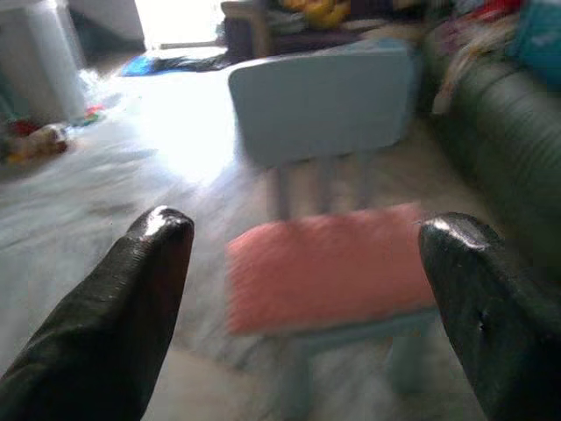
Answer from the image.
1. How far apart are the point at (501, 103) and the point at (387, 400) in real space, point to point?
34.7 inches
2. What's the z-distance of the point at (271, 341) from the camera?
35.5 inches
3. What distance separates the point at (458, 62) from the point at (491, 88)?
8.4 inches
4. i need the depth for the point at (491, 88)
43.4 inches
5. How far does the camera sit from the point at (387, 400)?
32.0 inches
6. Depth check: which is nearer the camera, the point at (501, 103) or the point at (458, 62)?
The point at (501, 103)
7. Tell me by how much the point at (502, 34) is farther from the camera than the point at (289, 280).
21.7 inches
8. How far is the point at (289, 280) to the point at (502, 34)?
44.5 inches
